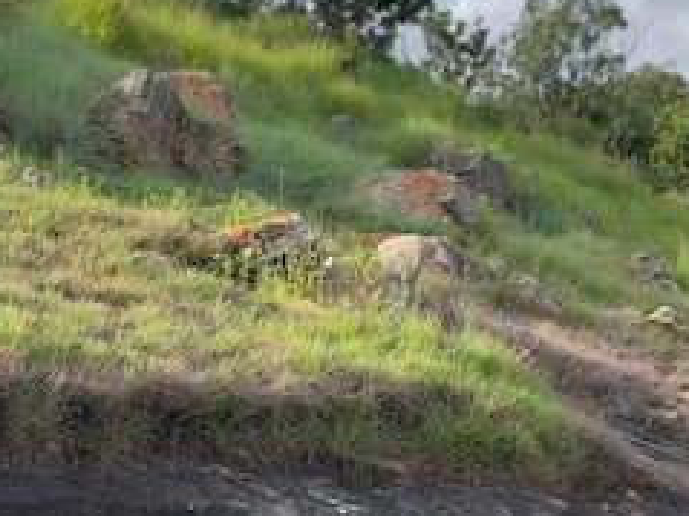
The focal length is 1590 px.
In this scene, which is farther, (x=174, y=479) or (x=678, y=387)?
(x=678, y=387)

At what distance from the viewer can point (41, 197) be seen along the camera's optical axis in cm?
662

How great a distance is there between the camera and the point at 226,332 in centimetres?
489

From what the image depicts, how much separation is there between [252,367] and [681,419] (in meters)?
2.55

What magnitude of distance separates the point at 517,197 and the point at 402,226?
14.2ft

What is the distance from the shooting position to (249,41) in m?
14.8

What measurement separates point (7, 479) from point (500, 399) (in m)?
1.85

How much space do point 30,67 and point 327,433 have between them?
575 centimetres

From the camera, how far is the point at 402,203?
10586 mm

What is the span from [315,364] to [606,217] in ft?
35.0

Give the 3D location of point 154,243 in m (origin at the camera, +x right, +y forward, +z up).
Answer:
(-0.75, 6.28, 0.06)

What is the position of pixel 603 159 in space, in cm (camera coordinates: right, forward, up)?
(303, 1844, 114)

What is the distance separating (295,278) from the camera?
615 centimetres

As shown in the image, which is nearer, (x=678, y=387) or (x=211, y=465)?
(x=211, y=465)

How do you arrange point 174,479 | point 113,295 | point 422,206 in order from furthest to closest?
point 422,206 > point 113,295 > point 174,479

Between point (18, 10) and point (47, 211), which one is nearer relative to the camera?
point (47, 211)

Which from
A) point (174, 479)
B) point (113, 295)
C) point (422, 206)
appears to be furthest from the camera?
point (422, 206)

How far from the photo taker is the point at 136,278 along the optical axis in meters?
5.52

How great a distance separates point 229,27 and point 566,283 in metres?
5.59

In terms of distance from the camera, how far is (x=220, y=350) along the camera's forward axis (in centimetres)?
469

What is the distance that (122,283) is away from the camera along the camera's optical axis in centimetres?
533

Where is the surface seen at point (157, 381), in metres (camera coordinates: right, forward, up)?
(-0.50, 4.25, -0.33)

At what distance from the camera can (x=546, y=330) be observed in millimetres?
7558
